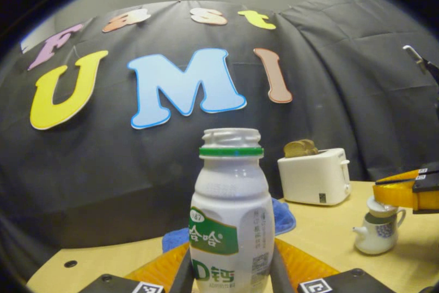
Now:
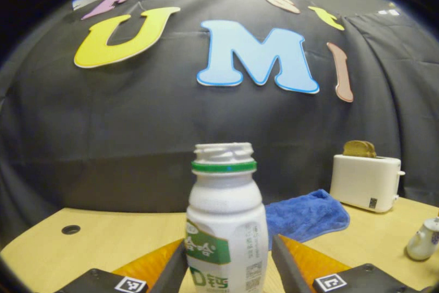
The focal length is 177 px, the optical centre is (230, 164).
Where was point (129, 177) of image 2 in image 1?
[102, 216]
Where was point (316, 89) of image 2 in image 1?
[243, 103]
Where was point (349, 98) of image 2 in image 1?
[287, 98]
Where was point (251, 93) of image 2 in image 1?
[181, 125]
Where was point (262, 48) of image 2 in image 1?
[185, 76]
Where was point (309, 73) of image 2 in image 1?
[235, 89]
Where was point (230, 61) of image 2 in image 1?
[157, 99]
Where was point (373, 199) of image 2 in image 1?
[322, 194]
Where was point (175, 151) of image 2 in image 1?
[130, 191]
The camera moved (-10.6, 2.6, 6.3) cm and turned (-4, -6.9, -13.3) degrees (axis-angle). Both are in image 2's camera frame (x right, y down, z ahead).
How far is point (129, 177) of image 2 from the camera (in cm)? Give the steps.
Match in image 1: (102, 216)
Lens distortion: too large to triangulate
Depth by eye ≈ 41.1 cm
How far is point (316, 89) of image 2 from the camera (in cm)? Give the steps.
Match in image 1: (243, 103)
Lens distortion: too large to triangulate
Depth by eye ≈ 47.9 cm
